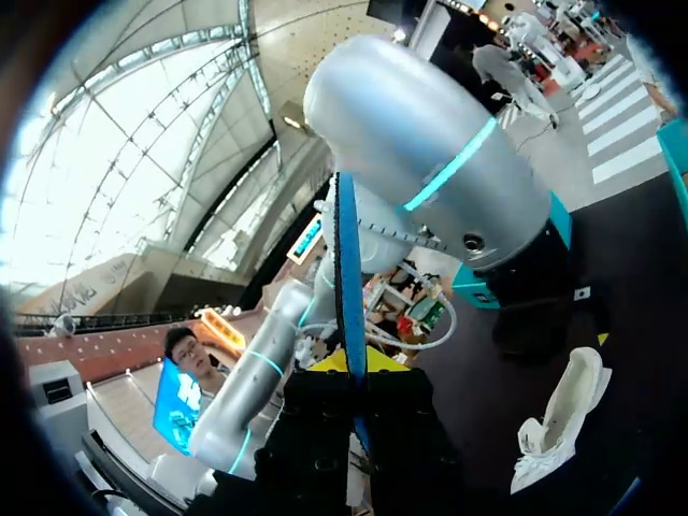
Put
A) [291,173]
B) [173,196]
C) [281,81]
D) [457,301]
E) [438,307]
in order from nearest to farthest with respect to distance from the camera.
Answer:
[457,301], [438,307], [173,196], [281,81], [291,173]

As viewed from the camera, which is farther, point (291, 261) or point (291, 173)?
point (291, 261)

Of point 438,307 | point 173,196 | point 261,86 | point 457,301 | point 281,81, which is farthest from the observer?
point 281,81

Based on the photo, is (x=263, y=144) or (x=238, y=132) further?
(x=263, y=144)

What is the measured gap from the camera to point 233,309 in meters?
6.416

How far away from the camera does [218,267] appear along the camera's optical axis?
579.4 centimetres

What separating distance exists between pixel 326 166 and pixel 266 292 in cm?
474.3

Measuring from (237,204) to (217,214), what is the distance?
667 mm

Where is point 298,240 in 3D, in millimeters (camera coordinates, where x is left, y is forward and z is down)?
(2025, 7340, -808)

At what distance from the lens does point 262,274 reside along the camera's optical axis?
7240 millimetres

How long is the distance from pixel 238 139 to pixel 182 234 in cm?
269.8

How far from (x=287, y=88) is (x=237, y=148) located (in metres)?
2.171

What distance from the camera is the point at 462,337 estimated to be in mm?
715

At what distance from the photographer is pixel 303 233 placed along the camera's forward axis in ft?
24.139

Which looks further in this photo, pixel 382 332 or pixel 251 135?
pixel 251 135

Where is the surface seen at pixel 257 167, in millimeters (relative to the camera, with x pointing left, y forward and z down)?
(2808, 5404, -2691)

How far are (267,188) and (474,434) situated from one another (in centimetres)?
699.7

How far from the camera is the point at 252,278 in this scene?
285.42 inches

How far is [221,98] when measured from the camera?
3254 millimetres

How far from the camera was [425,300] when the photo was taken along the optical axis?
224.7 cm

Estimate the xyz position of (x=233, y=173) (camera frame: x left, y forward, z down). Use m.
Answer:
(3.223, 4.853, -2.339)

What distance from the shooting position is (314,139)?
20.233ft

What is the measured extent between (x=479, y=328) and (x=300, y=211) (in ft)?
24.432
